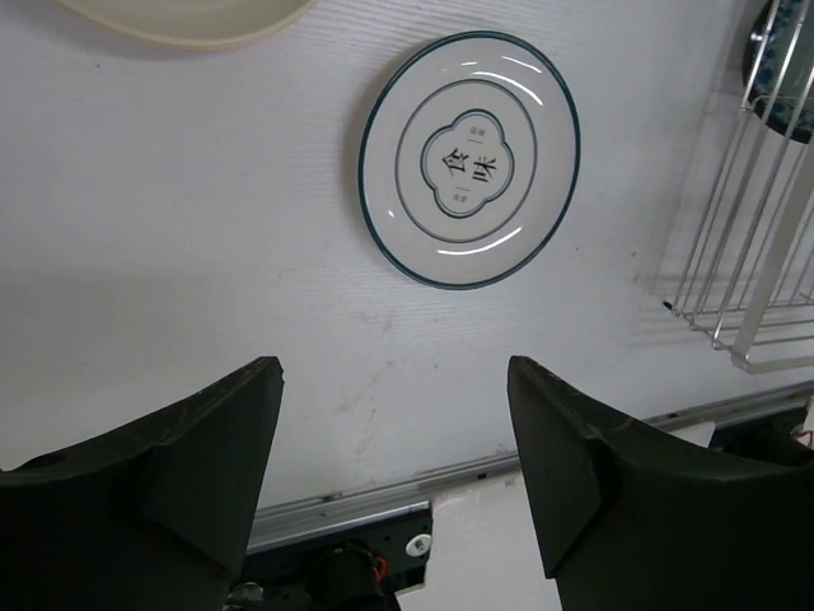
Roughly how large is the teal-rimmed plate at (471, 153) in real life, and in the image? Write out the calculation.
Real size ≈ 17.7 cm
Edge pixels: (469, 32), (469, 288)
Size in pixels = 288 - 32 = 256 px
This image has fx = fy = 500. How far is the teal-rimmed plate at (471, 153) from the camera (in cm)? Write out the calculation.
Depth = focal length * real size / size in pixels = 500 * 17.7 / 256 = 34.6 cm
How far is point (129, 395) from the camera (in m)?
0.341
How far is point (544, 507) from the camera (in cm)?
11.2
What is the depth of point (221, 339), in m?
0.350
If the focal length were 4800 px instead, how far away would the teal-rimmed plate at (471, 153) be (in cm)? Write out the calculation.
Depth = focal length * real size / size in pixels = 4800 * 17.7 / 256 = 331.9 cm
